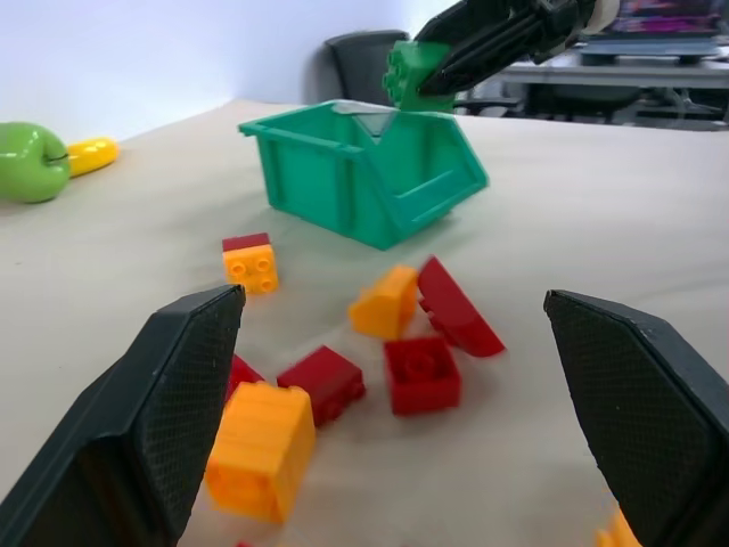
- Is the distance from the camera to pixel (268, 271) greater than the distance to pixel (424, 401)? (Y/N)
- Y
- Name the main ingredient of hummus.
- Chickpeas
- Can you tell how far pixel (475, 403) is from the camera, in mm?
- Approximately 214mm.
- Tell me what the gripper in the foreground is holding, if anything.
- The foreground gripper's jaws are open and it doesn't appear to be holding anything.
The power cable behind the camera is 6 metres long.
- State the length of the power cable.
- The power cable is 6 metres long.
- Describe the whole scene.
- Red and orange toy blocks are spread over a light-coloured table, seen between two dark gripper fingers. Behind them is an open green bin, with another black gripper holding a green block over it. A green apple and a yellow object sit at the left, and a dark chair and other furniture are in the background.
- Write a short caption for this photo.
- Toy blocks lie scattered on a pale table near a green bin, with a second gripper holding a block above it.
- The block near (412, 71) is how far from the camera, in mm?
- 275mm or so.
